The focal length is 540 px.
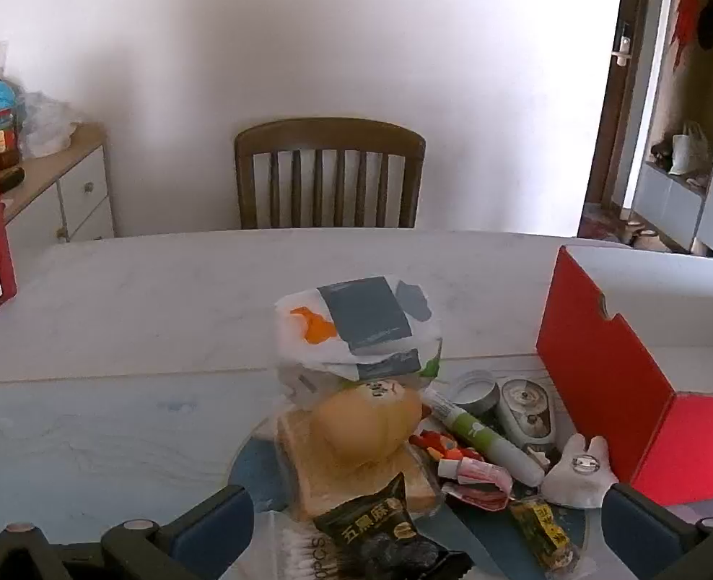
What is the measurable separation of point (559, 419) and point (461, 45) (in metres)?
1.096

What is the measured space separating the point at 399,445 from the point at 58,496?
0.835 ft

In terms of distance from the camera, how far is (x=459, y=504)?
0.336 meters

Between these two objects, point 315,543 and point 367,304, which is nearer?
point 315,543

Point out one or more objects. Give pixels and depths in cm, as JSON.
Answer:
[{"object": "yellow plush", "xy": [361, 424], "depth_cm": 31.5}, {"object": "wooden chair", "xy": [330, 172], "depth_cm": 135.3}, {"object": "empty red box", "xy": [709, 429], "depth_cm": 28.0}, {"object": "green tube", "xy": [480, 438], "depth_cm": 37.1}, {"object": "white plastic bag", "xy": [354, 326], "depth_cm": 34.8}, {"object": "white plush", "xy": [578, 472], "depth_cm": 32.4}]

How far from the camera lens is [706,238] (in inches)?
93.56

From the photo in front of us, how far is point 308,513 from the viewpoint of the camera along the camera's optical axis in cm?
30.7

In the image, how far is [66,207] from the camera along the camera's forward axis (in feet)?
3.351

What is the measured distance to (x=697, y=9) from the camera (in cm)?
239.7

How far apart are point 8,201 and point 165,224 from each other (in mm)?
578

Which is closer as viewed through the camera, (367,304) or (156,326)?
(367,304)

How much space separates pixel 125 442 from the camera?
38.3 centimetres

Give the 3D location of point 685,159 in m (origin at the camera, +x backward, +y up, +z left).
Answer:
(-2.612, 0.808, -1.833)

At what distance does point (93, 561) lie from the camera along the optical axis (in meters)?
0.084

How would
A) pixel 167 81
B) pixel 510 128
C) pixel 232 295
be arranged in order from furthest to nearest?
1. pixel 510 128
2. pixel 167 81
3. pixel 232 295

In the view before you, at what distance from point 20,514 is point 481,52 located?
4.326 ft

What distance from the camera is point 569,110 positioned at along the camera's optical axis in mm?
1331

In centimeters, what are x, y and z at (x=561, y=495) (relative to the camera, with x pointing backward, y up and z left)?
(-32.4, -13.6, -13.5)
